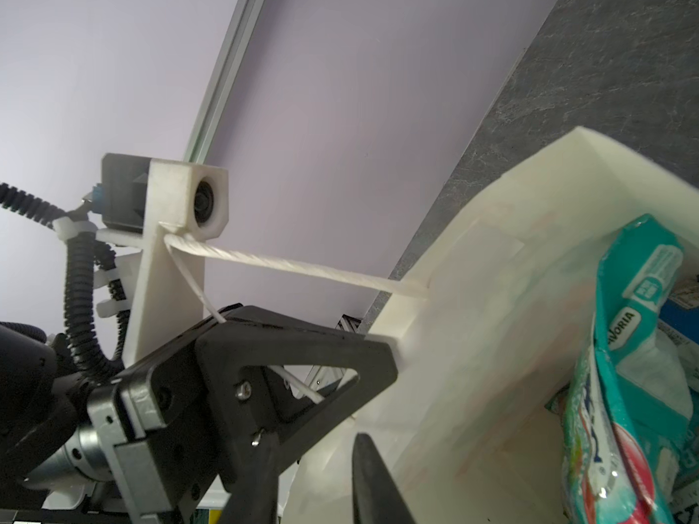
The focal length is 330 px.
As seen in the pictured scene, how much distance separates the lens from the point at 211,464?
0.138 metres

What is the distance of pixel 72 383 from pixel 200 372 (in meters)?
0.083

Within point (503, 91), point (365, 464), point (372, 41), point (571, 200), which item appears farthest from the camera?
point (503, 91)

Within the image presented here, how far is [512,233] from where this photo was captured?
0.133 meters

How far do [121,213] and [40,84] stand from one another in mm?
450

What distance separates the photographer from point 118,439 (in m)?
0.112

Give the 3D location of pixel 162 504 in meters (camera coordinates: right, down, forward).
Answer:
(-0.070, 0.084, 0.117)

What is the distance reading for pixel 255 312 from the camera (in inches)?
6.48

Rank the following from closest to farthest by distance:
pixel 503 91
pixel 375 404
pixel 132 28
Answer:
pixel 375 404 → pixel 132 28 → pixel 503 91

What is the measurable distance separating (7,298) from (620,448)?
0.747 meters

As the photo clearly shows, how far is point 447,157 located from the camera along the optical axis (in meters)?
0.612

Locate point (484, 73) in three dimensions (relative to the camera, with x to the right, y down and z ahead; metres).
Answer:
(0.214, -0.285, 0.569)

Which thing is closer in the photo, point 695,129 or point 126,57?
point 695,129

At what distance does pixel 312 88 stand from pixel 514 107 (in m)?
0.297

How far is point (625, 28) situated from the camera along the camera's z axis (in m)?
0.415

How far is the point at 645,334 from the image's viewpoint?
14.9cm

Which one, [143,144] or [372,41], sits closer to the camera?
[143,144]

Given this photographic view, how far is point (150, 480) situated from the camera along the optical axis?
11.4 centimetres

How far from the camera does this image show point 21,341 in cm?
14.0

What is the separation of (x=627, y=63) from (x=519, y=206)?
0.416m

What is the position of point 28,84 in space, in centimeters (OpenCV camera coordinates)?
(-41.6, -21.5, 38.9)

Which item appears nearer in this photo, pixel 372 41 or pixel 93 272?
pixel 93 272

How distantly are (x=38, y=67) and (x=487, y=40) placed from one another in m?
0.638
